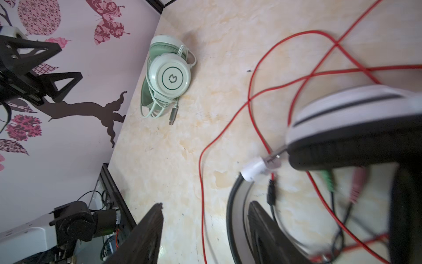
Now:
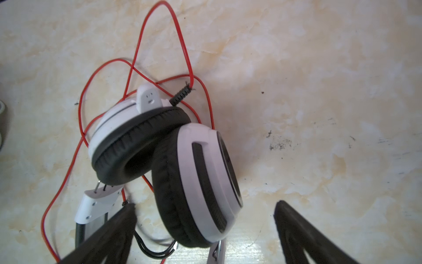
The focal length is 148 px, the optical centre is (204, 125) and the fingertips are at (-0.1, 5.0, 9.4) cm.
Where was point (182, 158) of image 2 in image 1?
out of view
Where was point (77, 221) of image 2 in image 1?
[244, 176]
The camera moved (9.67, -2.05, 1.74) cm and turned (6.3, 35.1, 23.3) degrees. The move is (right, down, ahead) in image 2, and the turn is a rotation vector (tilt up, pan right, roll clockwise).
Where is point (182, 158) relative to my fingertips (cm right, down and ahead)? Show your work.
In image 1: out of view, so can't triangulate
Estimated depth: about 10.5 cm
Right of the camera = (x - centre x) * depth / focal length = (182 - 204) * 10.5 / 148 = -1.6 cm
Down from the camera = (y - centre y) * depth / focal length = (158 - 125) * 10.5 / 148 = 2.3 cm
From the fingertips = (right, down, depth) - fingertips = (-1.6, 2.3, 10.5) - (-0.1, 5.0, 9.4) = (-1.5, -2.7, 1.1) cm
Between the fingers? no
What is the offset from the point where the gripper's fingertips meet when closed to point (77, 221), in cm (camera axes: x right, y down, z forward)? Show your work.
In image 1: (244, 176)
Lens distortion: small
With the camera's turn undone = (244, 176) rotated by (-6.3, -35.1, -23.3) degrees = (174, 192)
Parallax in x = 174 - 77 = 97 px
Pixels from centre = 174 - 204 = -30 px
Depth = (focal length * move right - pixels from centre * move ahead) / parallax = (148 * 9.67 - (-30) * 1.74) / 97 = (1431.16 - (-52.2)) / 97 = 1483.36 / 97 = 15.3 cm
Right of the camera: about -13.1 cm
Down from the camera: about 9.4 cm
From the fingertips = (right, down, depth) - fingertips = (-13.1, 9.4, 15.3) - (-0.1, 5.0, 9.4) = (-13.0, 4.4, 5.9) cm
Between the fingers? no
